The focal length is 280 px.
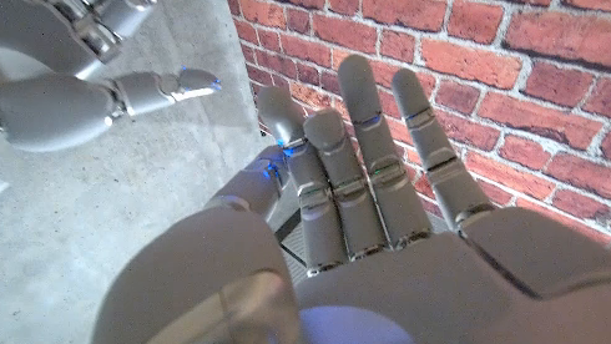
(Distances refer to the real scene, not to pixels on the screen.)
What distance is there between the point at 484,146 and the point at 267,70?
0.716m

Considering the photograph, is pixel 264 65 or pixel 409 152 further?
pixel 264 65

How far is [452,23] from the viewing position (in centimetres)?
49.6

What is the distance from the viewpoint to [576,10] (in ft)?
1.234

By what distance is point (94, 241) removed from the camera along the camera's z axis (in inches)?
38.49

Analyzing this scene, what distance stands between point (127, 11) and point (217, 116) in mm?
943

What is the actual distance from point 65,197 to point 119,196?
13.5 cm

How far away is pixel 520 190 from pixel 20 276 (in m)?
1.363

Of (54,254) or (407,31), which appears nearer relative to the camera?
(407,31)

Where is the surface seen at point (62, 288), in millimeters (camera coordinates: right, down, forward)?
(-793, 355, 966)

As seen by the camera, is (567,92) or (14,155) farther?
(14,155)

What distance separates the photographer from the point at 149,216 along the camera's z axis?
1.079 meters

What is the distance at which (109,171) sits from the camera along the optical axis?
0.922 metres

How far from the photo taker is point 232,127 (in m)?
1.184

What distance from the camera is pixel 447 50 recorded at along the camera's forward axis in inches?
20.79

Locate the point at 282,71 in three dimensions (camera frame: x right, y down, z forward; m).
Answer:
(-0.072, -0.301, 0.933)

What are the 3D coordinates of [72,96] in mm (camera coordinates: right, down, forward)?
(-137, -41, 178)

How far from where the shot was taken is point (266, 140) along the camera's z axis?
1339 mm

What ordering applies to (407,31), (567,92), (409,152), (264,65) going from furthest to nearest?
1. (264,65)
2. (409,152)
3. (407,31)
4. (567,92)

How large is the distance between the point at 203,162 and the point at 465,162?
0.943 m

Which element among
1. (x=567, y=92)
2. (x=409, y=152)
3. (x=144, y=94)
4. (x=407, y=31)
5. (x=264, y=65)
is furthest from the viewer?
(x=264, y=65)

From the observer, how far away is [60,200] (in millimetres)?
864

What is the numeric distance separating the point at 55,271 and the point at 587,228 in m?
1.437
